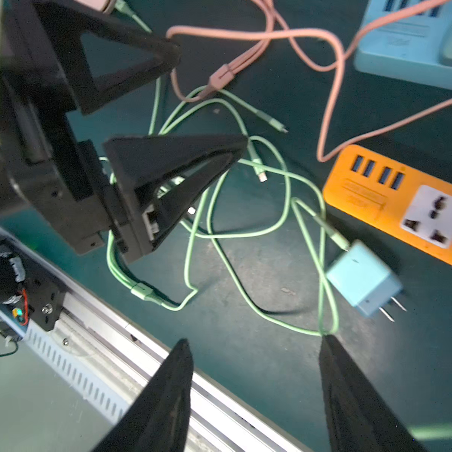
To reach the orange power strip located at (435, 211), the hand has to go right.
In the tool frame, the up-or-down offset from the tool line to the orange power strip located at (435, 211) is 6 millimetres up.
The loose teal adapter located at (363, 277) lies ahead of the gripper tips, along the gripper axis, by 100 millimetres.
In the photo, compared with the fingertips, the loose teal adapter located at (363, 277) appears higher.
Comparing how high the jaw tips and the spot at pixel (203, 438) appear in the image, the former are higher.
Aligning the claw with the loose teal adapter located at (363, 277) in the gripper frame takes 91 millimetres right and 48 millimetres down.
